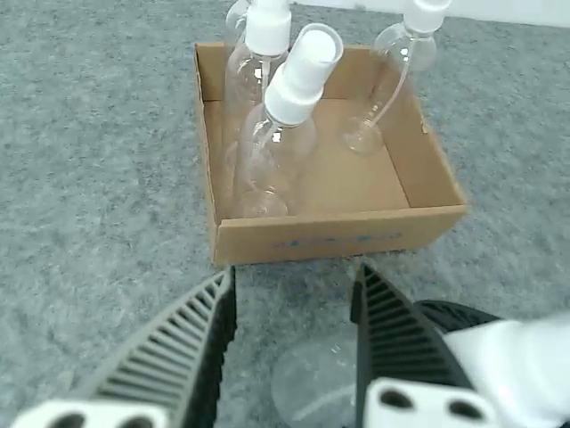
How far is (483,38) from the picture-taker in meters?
0.35

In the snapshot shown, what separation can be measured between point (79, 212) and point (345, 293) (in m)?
0.16

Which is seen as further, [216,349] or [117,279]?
[117,279]

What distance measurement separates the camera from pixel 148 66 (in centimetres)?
29.8

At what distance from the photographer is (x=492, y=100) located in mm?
316

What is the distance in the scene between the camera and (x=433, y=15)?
0.25 m

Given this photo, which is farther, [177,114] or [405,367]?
[177,114]

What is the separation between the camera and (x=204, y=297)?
0.11m

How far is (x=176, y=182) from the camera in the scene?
252 mm

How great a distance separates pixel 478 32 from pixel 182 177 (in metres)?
0.28

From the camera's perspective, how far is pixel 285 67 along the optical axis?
0.18 meters

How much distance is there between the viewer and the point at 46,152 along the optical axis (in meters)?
0.26

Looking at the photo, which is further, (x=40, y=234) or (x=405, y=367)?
(x=40, y=234)

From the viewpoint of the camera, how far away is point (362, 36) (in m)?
0.39

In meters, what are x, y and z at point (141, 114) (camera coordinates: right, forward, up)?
(-0.098, 0.276, 0.070)

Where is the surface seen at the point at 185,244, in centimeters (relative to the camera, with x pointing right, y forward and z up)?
(-5.8, 23.4, -1.6)

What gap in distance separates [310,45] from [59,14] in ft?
0.84

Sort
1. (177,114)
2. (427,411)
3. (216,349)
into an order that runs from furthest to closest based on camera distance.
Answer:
(177,114)
(216,349)
(427,411)

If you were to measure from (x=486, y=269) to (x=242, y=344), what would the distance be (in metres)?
0.16

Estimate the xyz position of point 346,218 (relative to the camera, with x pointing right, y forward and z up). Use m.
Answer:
(0.032, 0.207, -0.001)

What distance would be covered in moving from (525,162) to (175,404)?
0.30 m

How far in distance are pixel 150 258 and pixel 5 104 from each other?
0.505 feet

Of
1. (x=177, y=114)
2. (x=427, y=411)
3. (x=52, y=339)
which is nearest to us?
(x=427, y=411)
